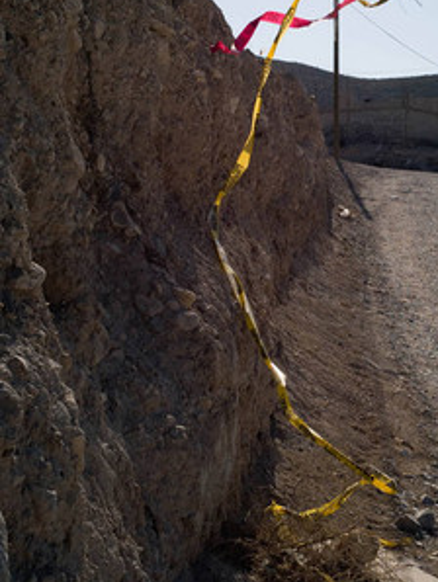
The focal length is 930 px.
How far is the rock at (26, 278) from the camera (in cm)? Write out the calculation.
Endpoints: (11, 279), (45, 279)
Actual size ≈ 13.2 cm
Apparent size = 45 - 11 = 34 px
Depth = focal length × actual size / apparent size = 930 × 13.2 / 34 = 361.1 cm
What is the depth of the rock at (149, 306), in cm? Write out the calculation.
Endpoints: (135, 306), (163, 306)
Actual size ≈ 15.0 cm
Apparent size = 163 - 135 = 28 px
Depth = focal length × actual size / apparent size = 930 × 15.0 / 28 = 498.2 cm
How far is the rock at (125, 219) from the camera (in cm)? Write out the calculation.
Endpoints: (114, 203), (136, 237)
Actual size ≈ 23.1 cm
Apparent size = √((136 - 114)² + (237 - 203)²) = 40 px
Depth = focal length × actual size / apparent size = 930 × 23.1 / 40 = 537.1 cm
